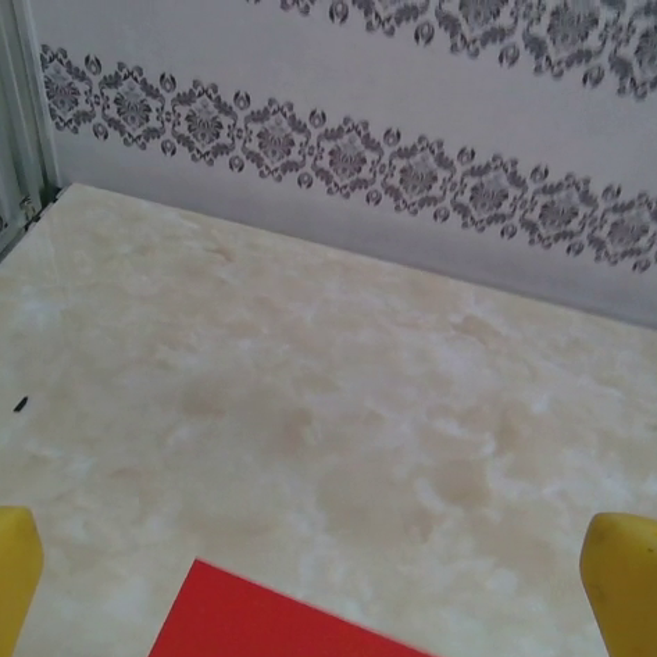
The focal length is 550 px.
The sheet near 261,632 lies roughly 21.0cm from the fingertips.
